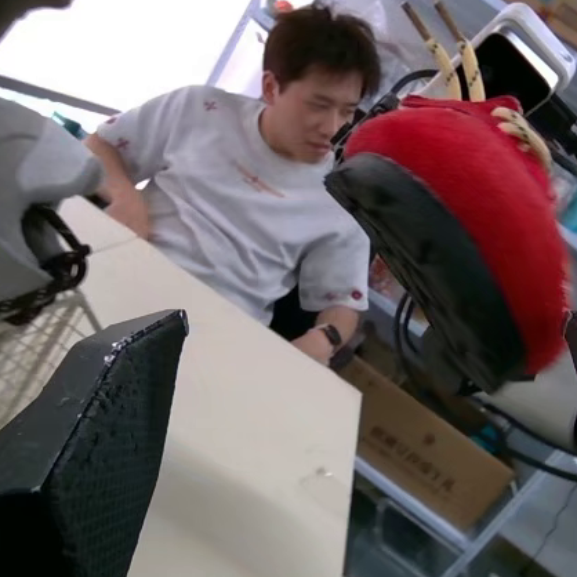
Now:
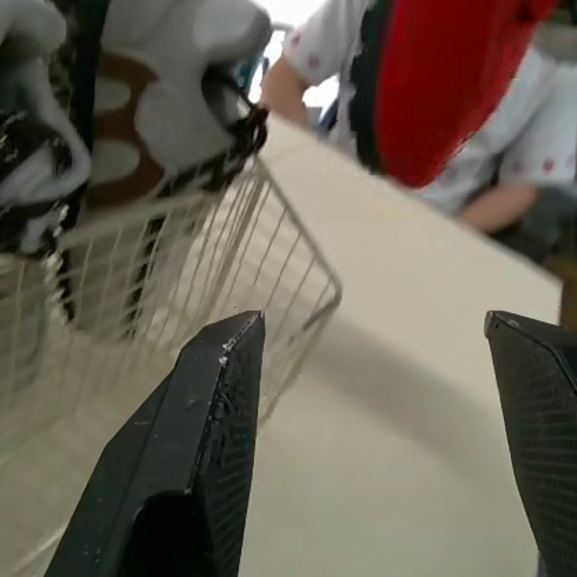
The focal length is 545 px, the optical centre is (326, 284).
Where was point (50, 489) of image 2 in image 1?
out of view
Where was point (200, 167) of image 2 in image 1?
[8, 303]
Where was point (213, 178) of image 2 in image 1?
[20, 313]
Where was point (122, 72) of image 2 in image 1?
out of view
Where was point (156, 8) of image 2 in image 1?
out of view
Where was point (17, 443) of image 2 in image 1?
out of view
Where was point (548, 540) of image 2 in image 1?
on the gripper
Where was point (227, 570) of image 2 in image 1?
on the gripper
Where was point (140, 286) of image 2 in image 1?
out of view
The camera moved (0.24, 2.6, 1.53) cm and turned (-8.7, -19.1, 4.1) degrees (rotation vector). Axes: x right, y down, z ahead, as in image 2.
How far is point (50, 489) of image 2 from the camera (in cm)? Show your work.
Match in image 1: out of view, so can't triangulate
Depth ≈ 25.3 cm
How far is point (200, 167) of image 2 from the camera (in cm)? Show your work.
Match in image 1: (8, 303)
Lens distortion: small
With the camera's turn undone = (8, 303) rotated by (8.7, 19.1, -4.1) degrees = (217, 236)
Shift in y = 236 − 167 = 69 px
Pixels from centre = 236 − 284 = -48 px
Depth = (focal length × move down − pixels from centre × move ahead) ÷ shift = (545 × 2.6 − (-48) × 1.53) ÷ 69 = (1417 − (-73.44)) ÷ 69 = 1490.44 ÷ 69 = 21.6 cm
